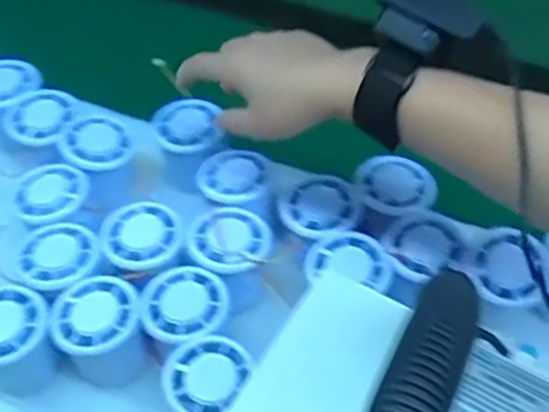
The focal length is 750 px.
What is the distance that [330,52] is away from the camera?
1.460ft

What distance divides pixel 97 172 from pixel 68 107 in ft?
0.249

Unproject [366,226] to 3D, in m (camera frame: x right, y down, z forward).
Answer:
(0.066, 0.015, 0.528)

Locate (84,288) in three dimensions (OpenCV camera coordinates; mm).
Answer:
(-126, 55, 503)

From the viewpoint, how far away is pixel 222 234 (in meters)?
0.520

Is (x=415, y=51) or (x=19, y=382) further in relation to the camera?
(x=19, y=382)

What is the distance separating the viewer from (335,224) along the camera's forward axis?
1.734 feet

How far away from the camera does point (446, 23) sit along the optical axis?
377 mm

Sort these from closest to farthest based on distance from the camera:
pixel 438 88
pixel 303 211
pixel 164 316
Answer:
pixel 438 88 < pixel 164 316 < pixel 303 211

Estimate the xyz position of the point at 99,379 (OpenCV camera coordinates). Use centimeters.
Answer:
(-11.9, 11.8, 51.9)

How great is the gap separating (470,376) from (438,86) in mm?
157

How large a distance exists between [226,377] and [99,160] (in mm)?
203

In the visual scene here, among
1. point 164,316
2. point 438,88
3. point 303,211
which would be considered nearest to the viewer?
point 438,88

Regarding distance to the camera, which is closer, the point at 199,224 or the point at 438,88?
the point at 438,88

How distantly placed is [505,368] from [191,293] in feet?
0.671

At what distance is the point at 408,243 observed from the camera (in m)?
0.515

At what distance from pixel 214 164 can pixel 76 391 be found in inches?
7.31

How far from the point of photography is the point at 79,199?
0.552 metres

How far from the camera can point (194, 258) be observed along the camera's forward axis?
511mm

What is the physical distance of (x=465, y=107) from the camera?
14.56 inches

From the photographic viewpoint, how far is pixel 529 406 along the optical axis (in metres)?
0.392
